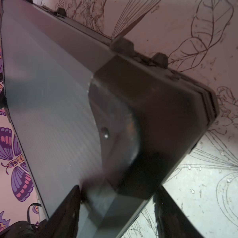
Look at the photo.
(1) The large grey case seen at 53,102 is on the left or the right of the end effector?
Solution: left
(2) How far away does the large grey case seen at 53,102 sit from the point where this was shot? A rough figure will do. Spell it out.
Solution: eleven centimetres
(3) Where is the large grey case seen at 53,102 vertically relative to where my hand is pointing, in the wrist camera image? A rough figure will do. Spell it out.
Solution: up: five centimetres
